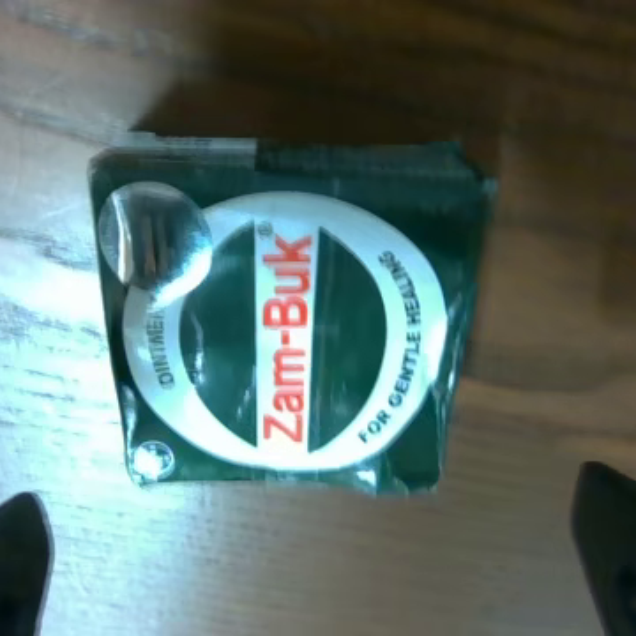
The dark green zam-buk box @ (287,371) - up or down from the gripper axis in the wrist image?
[a] up
[b] down
a
How far does the arm still need to advance before the fingertips are even with the dark green zam-buk box (mm)?
14 mm
